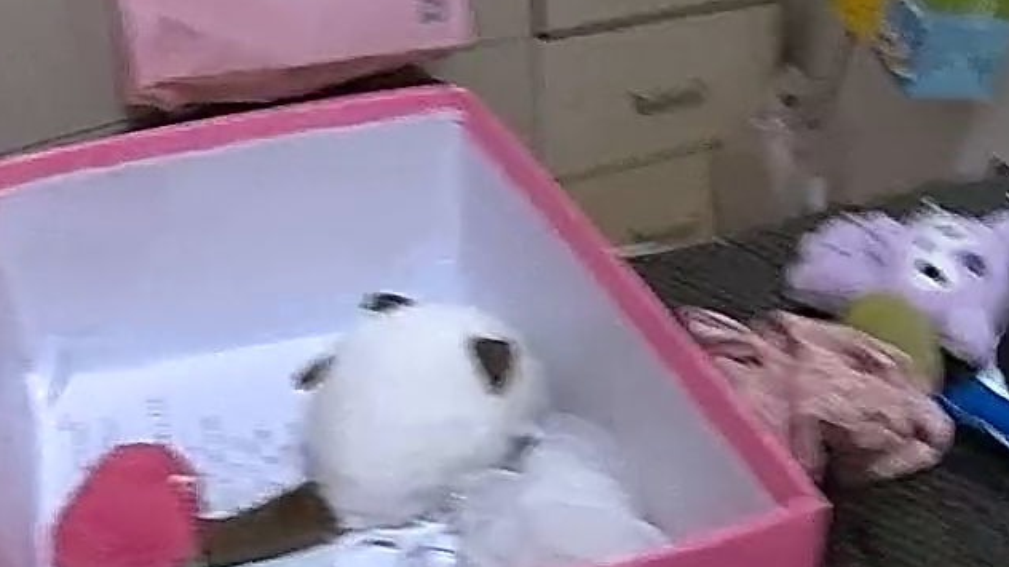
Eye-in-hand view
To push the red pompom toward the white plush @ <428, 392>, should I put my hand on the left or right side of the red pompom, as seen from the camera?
Left.
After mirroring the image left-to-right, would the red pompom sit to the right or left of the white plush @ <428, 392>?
Right.
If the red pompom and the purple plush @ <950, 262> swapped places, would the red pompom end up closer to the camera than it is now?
No.
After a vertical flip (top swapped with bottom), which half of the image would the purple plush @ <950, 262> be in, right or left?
Right.
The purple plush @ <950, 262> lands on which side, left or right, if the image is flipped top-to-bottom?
Right.
